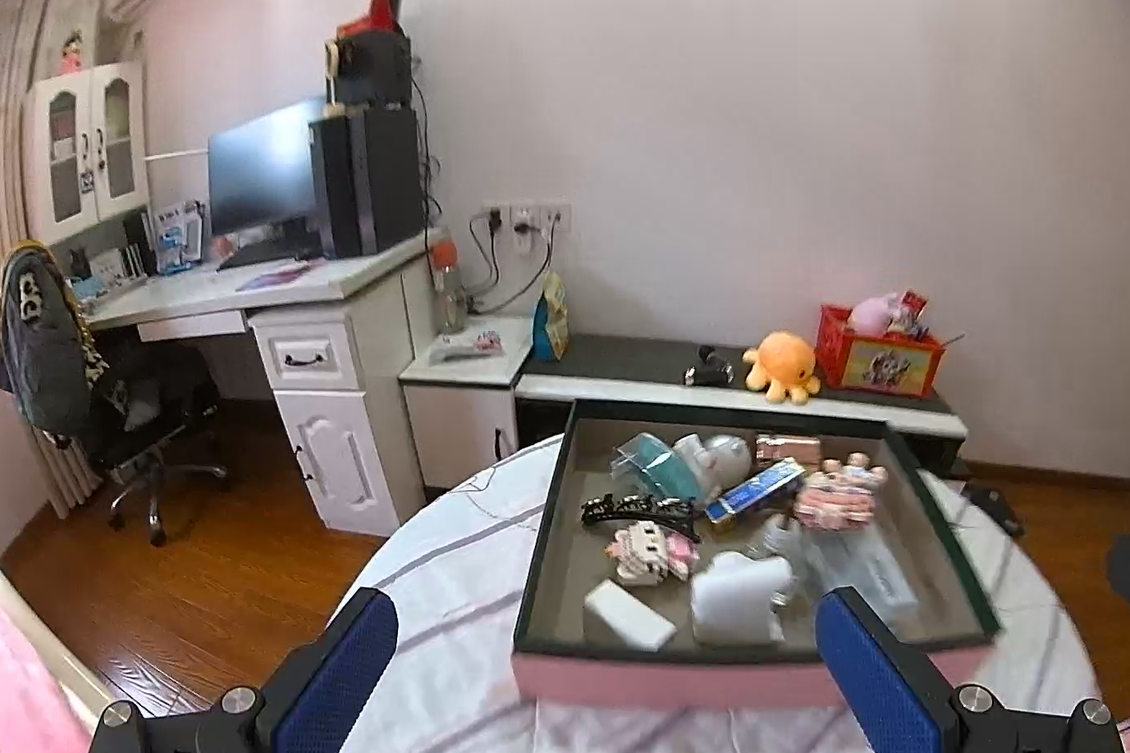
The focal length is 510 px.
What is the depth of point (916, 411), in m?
1.140
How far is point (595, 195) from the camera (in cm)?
123.9
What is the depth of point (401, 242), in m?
1.153
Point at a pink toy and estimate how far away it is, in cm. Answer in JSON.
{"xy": [834, 499], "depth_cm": 29.8}
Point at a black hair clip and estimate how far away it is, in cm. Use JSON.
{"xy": [675, 514], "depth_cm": 33.6}
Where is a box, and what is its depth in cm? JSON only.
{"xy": [565, 655], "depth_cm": 22.7}
